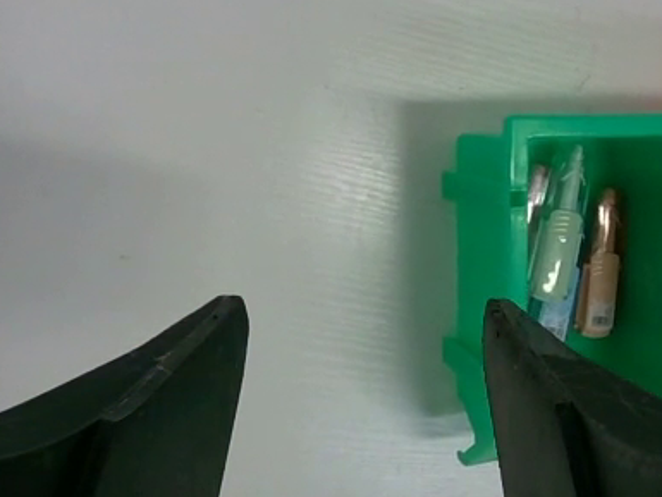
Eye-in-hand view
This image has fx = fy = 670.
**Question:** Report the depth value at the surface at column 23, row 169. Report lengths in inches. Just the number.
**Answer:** 12.3

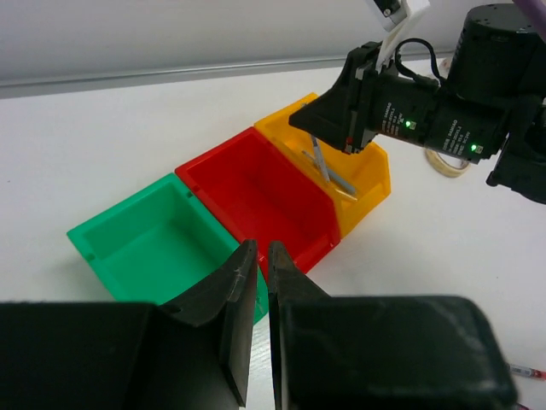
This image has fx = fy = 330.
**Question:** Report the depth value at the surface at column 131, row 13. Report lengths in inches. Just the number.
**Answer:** 19.7

